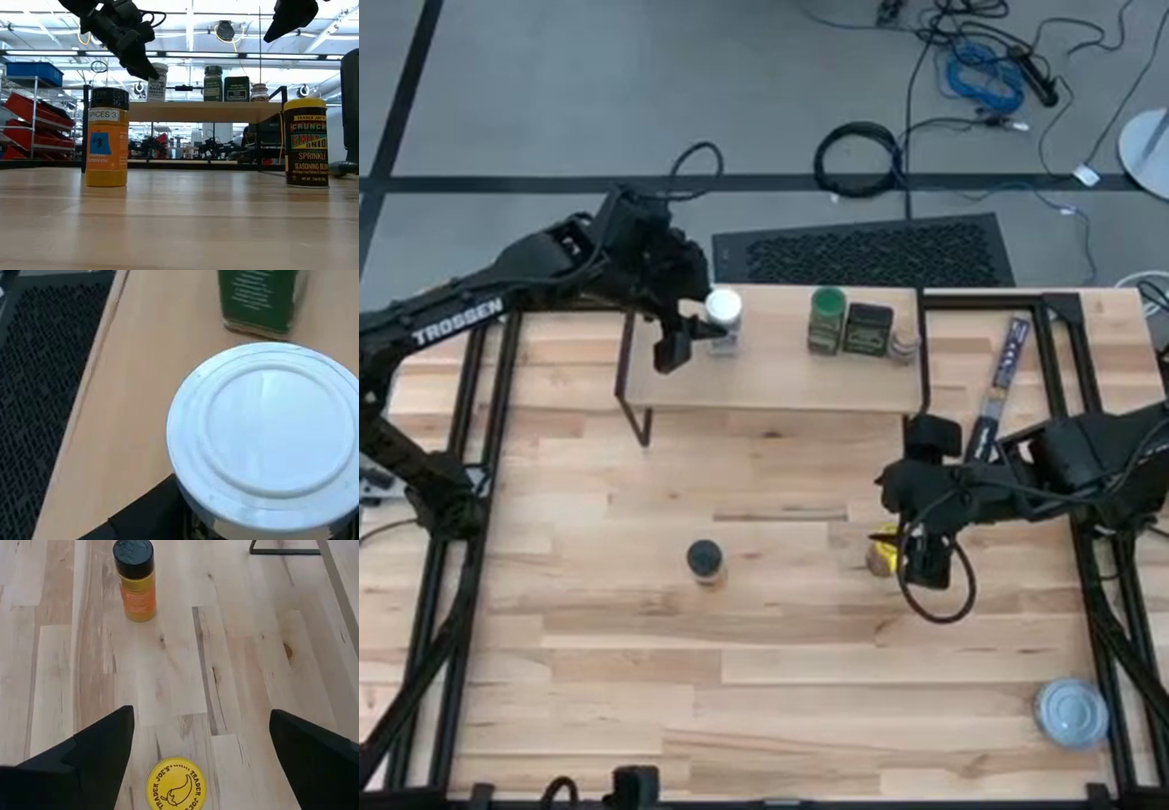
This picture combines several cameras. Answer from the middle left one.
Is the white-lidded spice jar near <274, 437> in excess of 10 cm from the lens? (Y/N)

N

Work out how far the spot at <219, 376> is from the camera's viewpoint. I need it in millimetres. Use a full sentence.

The camera sees the spot at <219, 376> at a depth of 85 mm.

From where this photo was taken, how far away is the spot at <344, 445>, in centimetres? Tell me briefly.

The depth of the spot at <344, 445> is 7.2 cm.

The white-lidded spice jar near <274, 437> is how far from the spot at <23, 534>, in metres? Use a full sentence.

The real-world distance between the spot at <23, 534> and the white-lidded spice jar near <274, 437> is approximately 0.540 m.

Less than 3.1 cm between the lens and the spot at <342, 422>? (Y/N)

N

